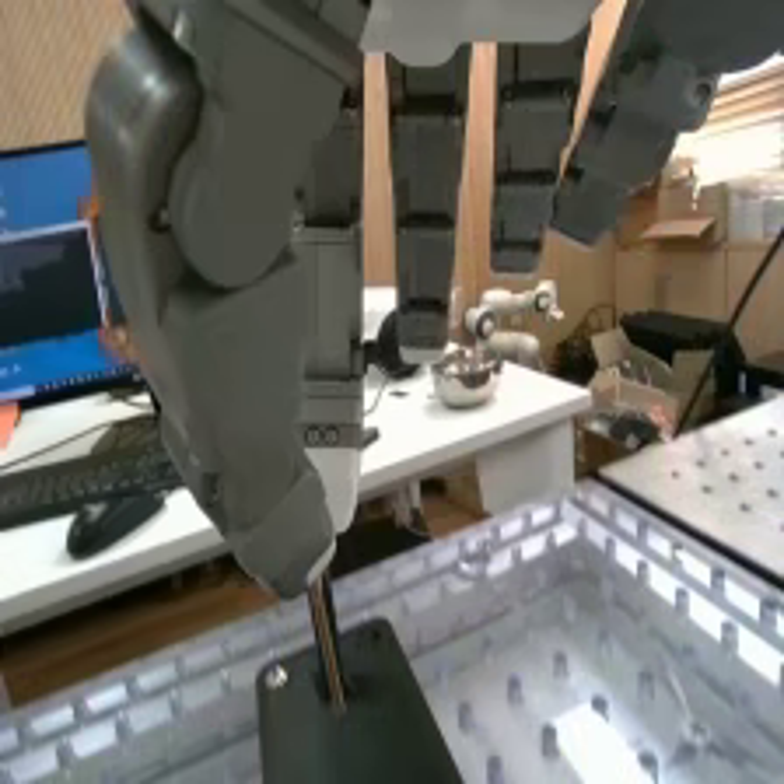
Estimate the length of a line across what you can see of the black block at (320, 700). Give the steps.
Real span ≈ 7.8 cm
Opposite edges: (257, 700), (425, 700)
Span in the image = 425 - 257 = 168 px
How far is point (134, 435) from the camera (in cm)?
83.3
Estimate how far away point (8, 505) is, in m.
0.653
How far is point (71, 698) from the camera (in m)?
0.252
